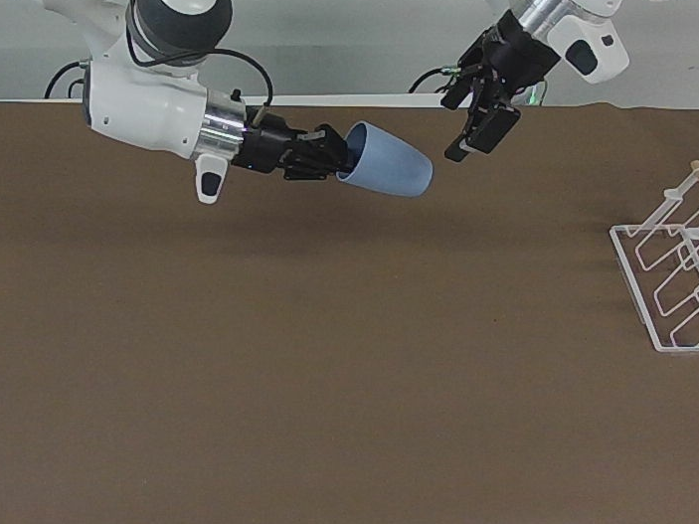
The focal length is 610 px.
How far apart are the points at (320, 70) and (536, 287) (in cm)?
118.9
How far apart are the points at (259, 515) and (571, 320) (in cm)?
55.6
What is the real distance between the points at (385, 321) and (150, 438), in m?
0.388
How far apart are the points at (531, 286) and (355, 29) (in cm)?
112.2
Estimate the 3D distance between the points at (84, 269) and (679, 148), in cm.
113.1
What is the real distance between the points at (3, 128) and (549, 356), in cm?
106.4
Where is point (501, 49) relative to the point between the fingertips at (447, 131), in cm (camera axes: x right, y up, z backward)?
2.7, 6.5, 12.0
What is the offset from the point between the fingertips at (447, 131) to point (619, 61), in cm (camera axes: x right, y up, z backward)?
12.8, 4.3, 15.8
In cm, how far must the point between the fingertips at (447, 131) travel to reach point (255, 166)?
23.7
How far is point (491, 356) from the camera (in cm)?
93.7
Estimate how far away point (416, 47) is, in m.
1.923
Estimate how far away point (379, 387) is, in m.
0.902
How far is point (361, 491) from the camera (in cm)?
81.7
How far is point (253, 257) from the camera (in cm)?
103.0
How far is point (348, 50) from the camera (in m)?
1.922
